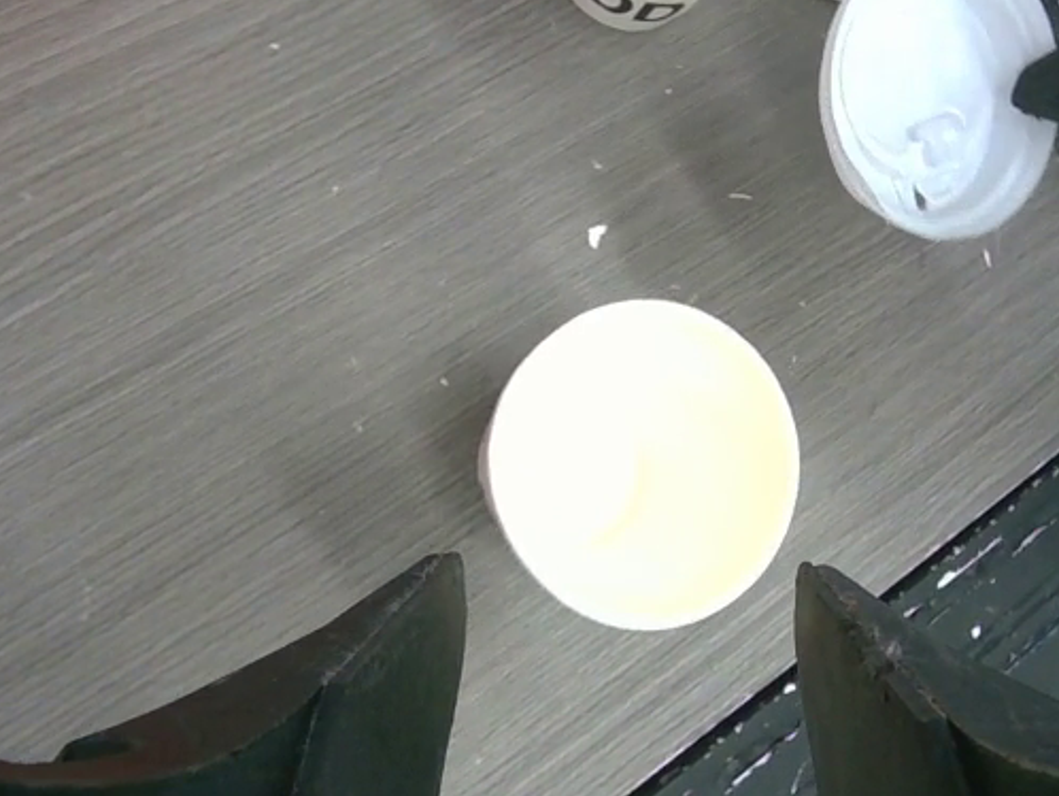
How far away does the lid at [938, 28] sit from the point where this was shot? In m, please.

approximately 0.299 m

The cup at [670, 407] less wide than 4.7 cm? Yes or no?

no

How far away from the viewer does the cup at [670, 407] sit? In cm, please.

approximately 28.4 cm

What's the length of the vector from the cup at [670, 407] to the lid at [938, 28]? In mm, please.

approximately 154 mm

